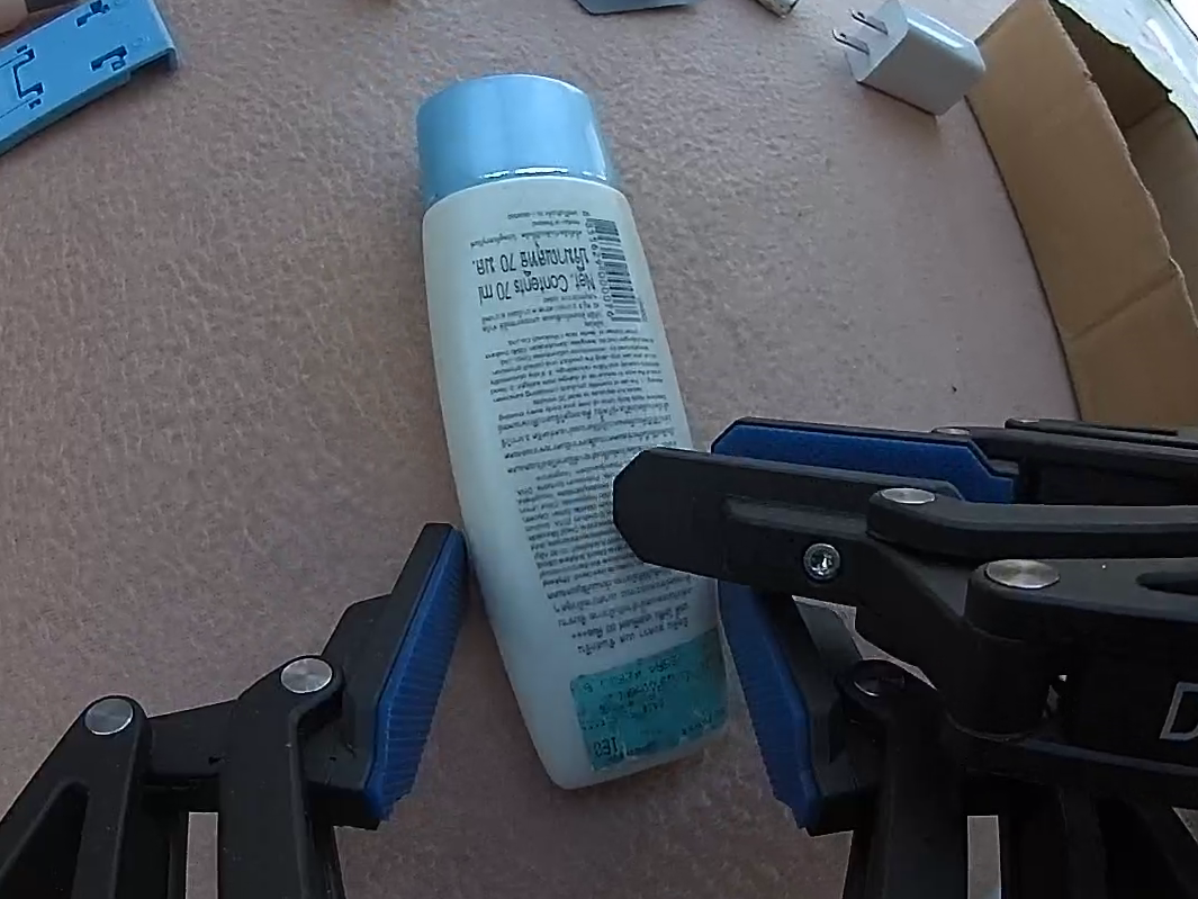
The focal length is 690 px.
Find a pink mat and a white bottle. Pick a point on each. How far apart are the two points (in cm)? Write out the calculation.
Pink mat: pixel (26, 380), depth ≈ 10.8 cm
White bottle: pixel (561, 447), depth ≈ 11.8 cm
Gap in the image plane ≈ 11.3 cm
Depth gap = 11.8 − 10.8 = 1.0 cm
Distance = √(gap in the image plane² + depth gap²) = √(11.3² + 1.0²) = 11.3 cm
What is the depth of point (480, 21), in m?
0.187
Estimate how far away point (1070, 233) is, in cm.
22.4
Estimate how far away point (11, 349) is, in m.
0.109
